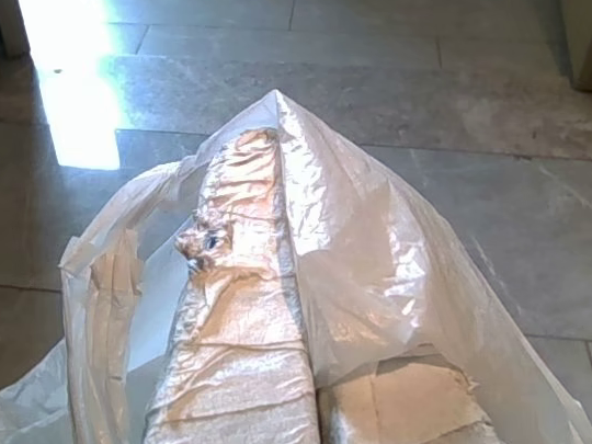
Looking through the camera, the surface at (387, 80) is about 1.347 meters away.
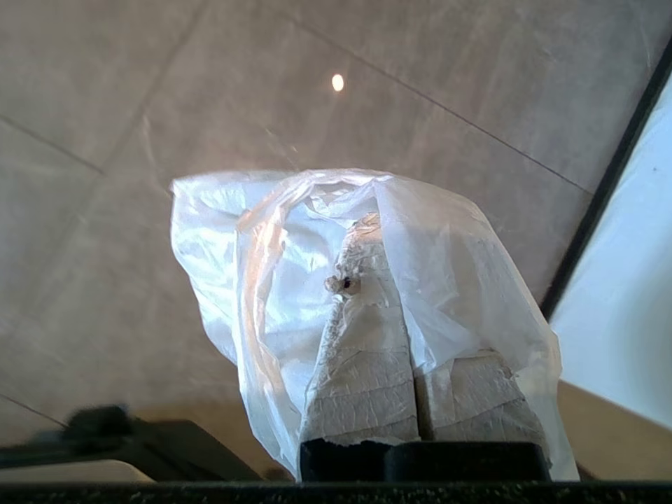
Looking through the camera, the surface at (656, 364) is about 0.530 meters away.
